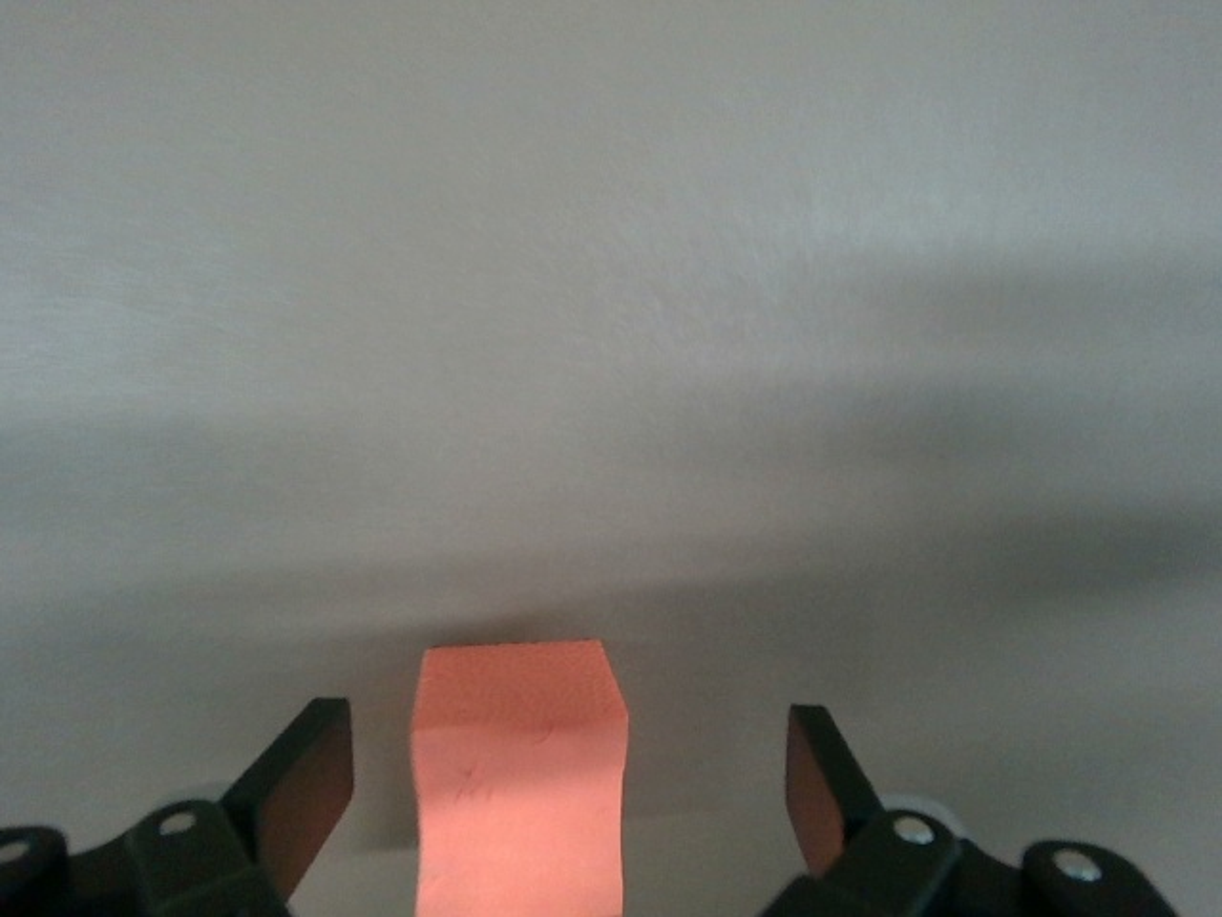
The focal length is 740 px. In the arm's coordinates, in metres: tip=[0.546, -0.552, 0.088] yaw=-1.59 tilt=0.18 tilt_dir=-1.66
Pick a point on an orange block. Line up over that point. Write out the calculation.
Orange block: at (520, 725)
Spot straight below the gripper: (540, 625)
Error right in the picture ≈ -0.010 m
Error up in the picture ≈ -0.008 m
Picture right, in the arm's axes = (cos(yaw), sin(yaw)) = (cos(-1.59), sin(-1.59)) = (-0.019, -1.000)
Picture up, in the arm's axes = (-sin(yaw), cos(yaw)) = (1.000, -0.019)
Move = error right × picture right + error up × picture up = -0.010 × (-0.019, -1.000) + (-0.008) × (1.000, -0.019) = (-0.008, 0.010) m
Goal = tip + move = (0.546, -0.552) + (-0.008, 0.010) = (0.538, -0.542) m
Length of the move = √((-0.008)² + 0.010²) = 0.013 m
Lined up before the move (within 0.02 m)? 0.013 < 0.02, so yes
